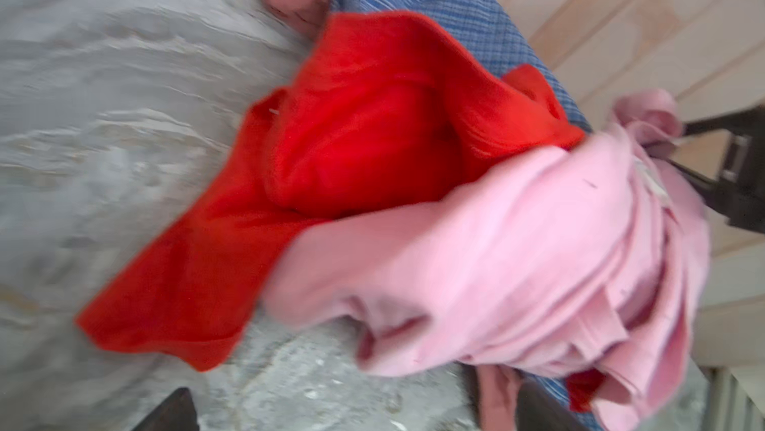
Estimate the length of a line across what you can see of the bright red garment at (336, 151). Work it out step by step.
Real span ≈ 22.7 cm
Edges: (90, 303), (479, 64)
Span in pixels = √((479 - 90)² + (303 - 64)²) = 457 px
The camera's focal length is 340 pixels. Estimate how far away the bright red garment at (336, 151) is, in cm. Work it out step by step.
Depth = focal length · real span / span in pixels = 340 · 22.7 / 457 = 16.9 cm
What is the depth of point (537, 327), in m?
0.180
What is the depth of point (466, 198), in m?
0.161
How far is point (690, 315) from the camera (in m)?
0.211
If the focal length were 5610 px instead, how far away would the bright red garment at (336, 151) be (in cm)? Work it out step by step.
Depth = focal length · real span / span in pixels = 5610 · 22.7 / 457 = 278.7 cm
